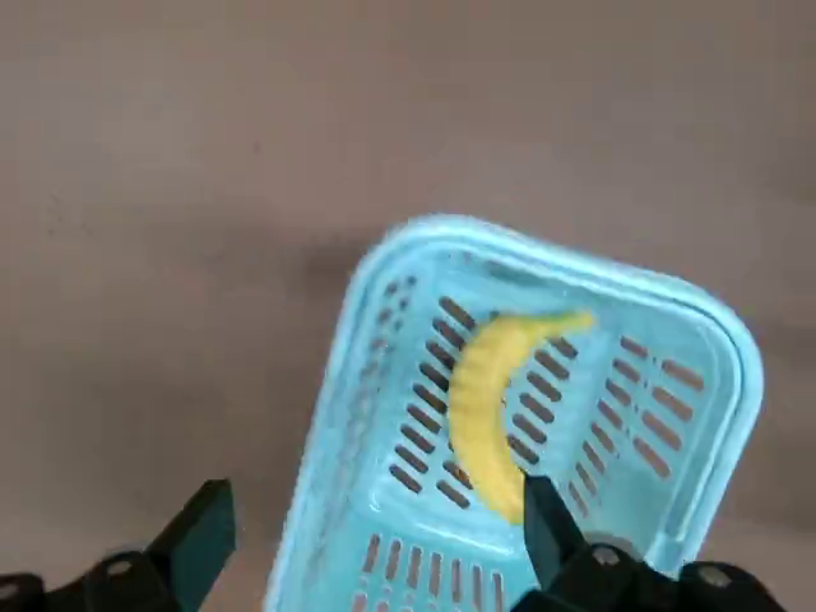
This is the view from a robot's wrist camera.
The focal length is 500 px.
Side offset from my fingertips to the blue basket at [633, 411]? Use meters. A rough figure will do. Right by 0.14 m.
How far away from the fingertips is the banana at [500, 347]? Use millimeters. About 214 mm.
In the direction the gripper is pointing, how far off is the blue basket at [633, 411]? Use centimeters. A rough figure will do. About 14 cm.
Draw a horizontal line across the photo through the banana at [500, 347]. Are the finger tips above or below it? Below.
